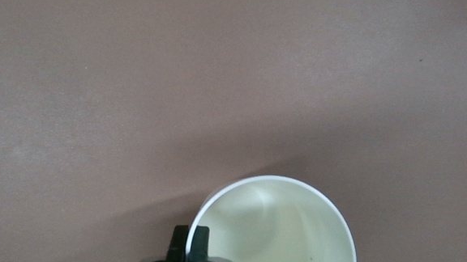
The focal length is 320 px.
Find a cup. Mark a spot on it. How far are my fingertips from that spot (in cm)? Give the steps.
Where the fingertips would meet: at (190, 255), depth ≈ 16.4 cm
Cup: at (273, 222), depth ≈ 21.2 cm
Forward = object depth - fingertip depth = 21.2 - 16.4 = 4.8 cm
Right of the fingertips ≈ 5.3 cm
Down from the fingertips ≈ -0.4 cm
Total distance = √(forward² + right² + down²) = √(4.8² + 5.3² + (-0.4)²) = 7.2 cm
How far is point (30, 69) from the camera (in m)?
0.23
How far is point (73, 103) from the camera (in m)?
0.24
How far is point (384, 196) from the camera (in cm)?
26.8
